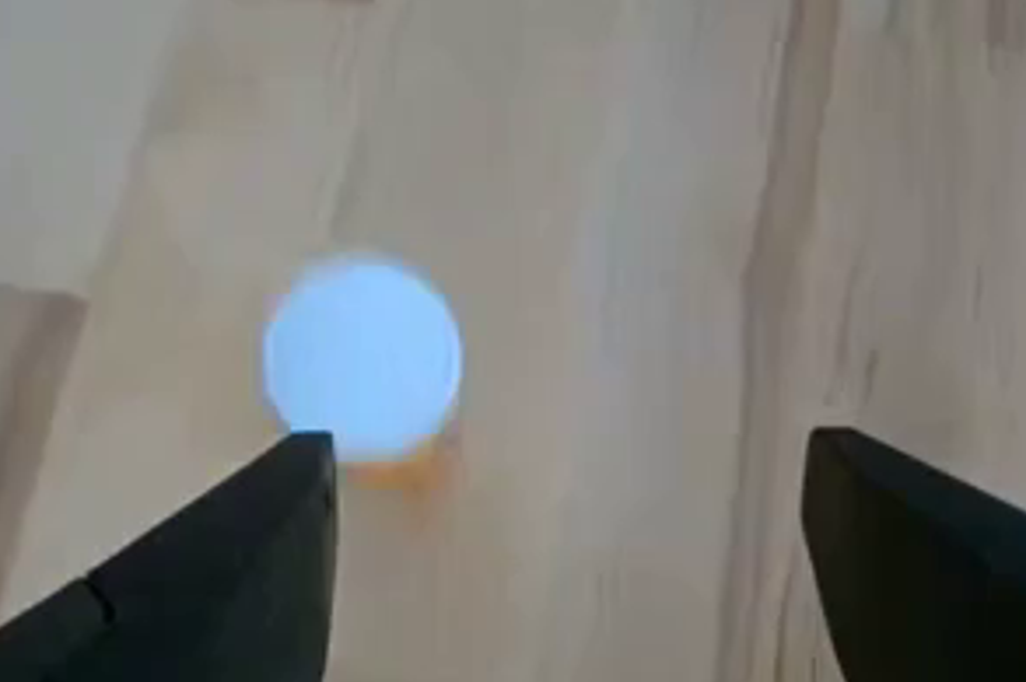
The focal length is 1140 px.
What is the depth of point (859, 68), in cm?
23.0
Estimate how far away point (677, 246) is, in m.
0.219
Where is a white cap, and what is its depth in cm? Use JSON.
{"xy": [362, 334], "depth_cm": 14.9}
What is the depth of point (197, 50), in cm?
22.8
